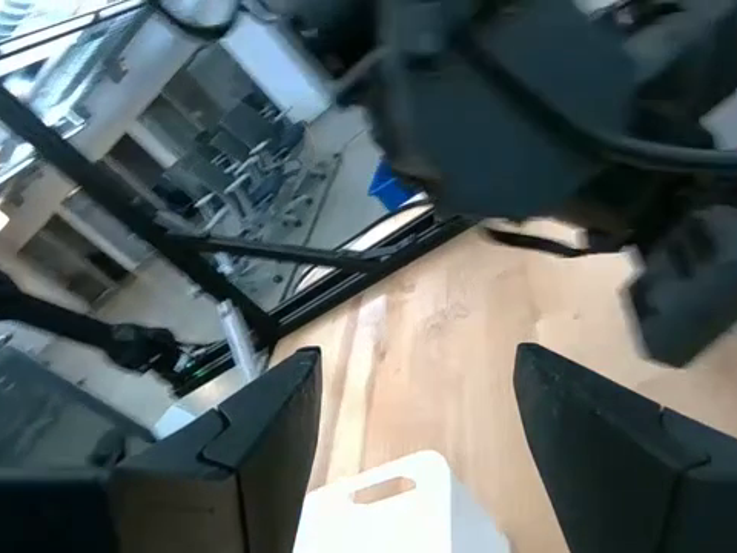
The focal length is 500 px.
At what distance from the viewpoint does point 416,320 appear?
0.57 metres

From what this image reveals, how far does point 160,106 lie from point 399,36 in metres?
5.55

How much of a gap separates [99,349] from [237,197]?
13.337ft

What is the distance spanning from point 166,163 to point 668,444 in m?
5.55

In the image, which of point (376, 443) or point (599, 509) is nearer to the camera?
point (599, 509)

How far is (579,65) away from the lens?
13.8 cm

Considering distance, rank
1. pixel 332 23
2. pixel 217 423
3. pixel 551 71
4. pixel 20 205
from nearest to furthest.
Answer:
pixel 217 423
pixel 551 71
pixel 332 23
pixel 20 205

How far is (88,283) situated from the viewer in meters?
5.01

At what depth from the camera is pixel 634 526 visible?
6.6cm

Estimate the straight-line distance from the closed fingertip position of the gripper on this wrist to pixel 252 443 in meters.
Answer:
0.05

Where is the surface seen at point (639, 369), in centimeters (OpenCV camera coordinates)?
(18.7, 6.4, 34.0)

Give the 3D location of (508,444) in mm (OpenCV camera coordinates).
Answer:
(105, 127, 371)

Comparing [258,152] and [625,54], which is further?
[258,152]

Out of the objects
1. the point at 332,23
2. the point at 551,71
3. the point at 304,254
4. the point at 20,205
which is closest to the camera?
the point at 551,71

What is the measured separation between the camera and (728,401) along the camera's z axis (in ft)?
0.94

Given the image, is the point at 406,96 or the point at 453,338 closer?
the point at 406,96

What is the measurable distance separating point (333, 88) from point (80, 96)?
18.488ft

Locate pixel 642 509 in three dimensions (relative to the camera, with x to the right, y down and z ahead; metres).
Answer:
(0.036, 0.030, 0.064)

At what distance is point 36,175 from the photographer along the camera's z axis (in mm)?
4724

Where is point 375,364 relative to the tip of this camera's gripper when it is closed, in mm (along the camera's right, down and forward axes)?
(-3, 81, 458)

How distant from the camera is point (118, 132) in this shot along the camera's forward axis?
4.96 metres

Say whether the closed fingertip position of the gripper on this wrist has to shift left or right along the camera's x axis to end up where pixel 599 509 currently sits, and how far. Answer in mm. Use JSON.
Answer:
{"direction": "right", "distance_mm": 24}

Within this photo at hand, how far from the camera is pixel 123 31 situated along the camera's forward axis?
15.720 ft

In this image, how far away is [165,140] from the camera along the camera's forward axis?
16.495 ft

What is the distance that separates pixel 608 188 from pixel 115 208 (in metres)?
0.66

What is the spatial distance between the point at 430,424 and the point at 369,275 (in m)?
0.30

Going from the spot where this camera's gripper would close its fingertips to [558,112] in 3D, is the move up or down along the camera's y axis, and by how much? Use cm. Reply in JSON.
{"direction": "up", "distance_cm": 6.6}
